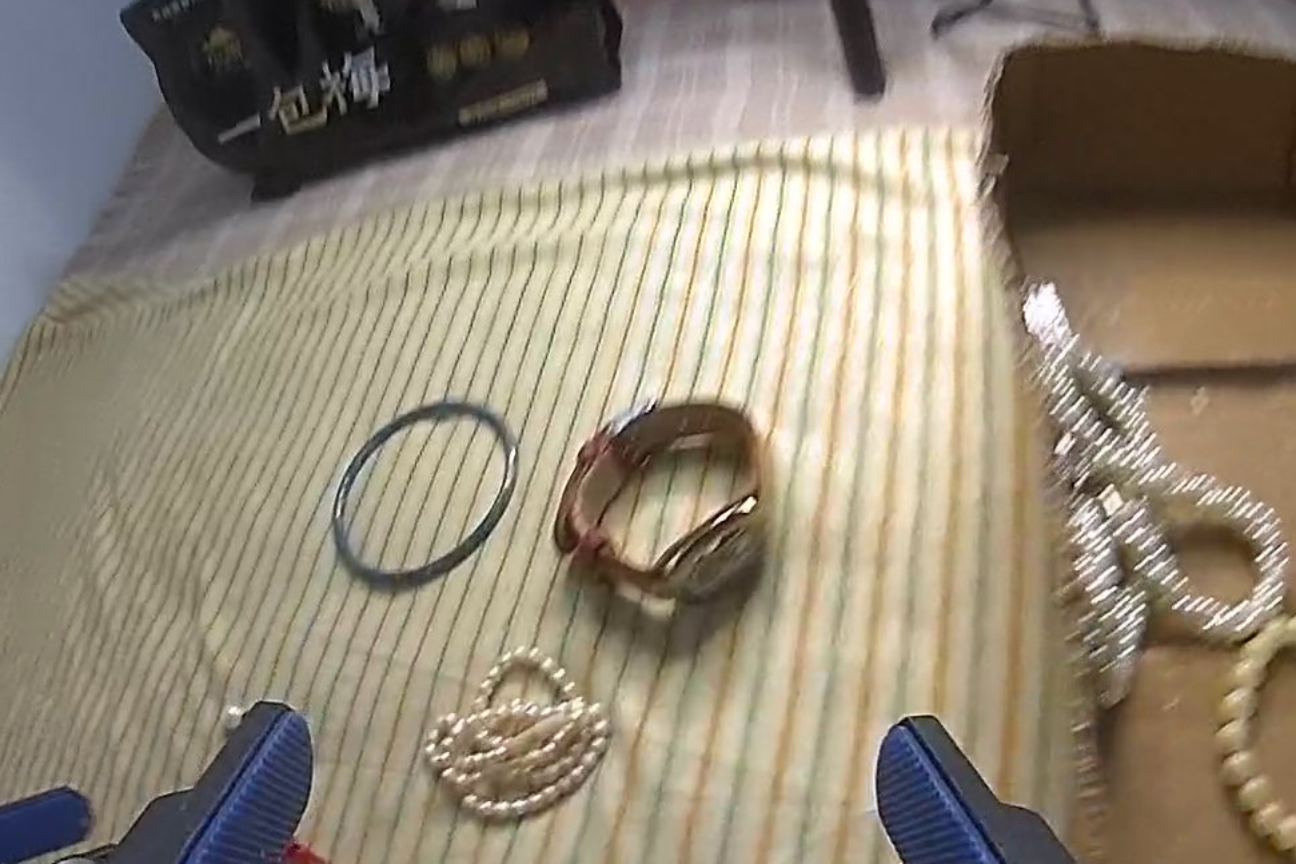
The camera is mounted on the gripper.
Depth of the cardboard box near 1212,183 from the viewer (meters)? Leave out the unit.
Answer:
0.212
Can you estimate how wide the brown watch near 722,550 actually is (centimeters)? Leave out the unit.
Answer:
5.6
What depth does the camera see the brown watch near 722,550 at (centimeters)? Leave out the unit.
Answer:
20.6
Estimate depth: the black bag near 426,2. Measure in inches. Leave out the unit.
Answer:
13.4
